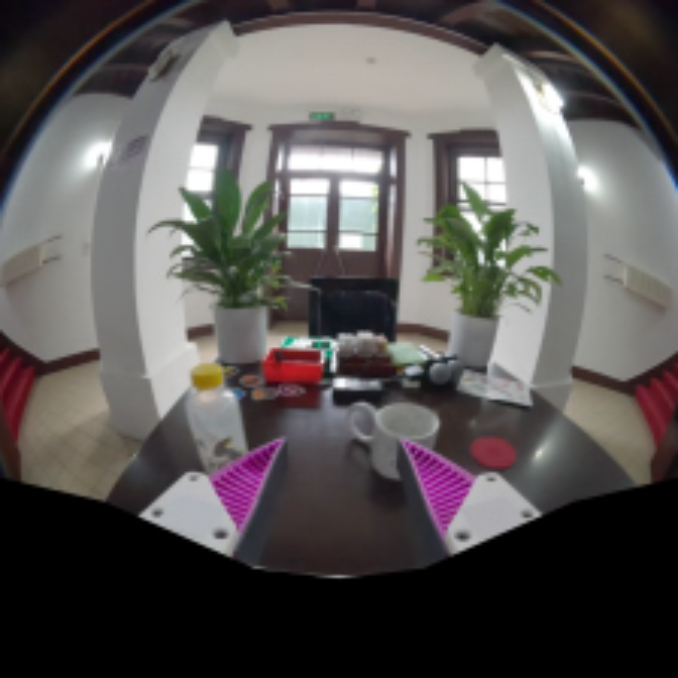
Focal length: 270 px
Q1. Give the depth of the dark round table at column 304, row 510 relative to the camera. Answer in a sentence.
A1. It's roughly 27.7 cm from the lens.

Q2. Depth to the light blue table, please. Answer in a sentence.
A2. I can't tell, because I don't see any light blue table.

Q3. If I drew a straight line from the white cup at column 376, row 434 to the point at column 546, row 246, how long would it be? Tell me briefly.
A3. roughly 132.0 cm

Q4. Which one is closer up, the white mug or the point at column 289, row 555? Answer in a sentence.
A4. Pretty sure it's the point at column 289, row 555.

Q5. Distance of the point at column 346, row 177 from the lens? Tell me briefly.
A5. 359.5 cm from the camera.

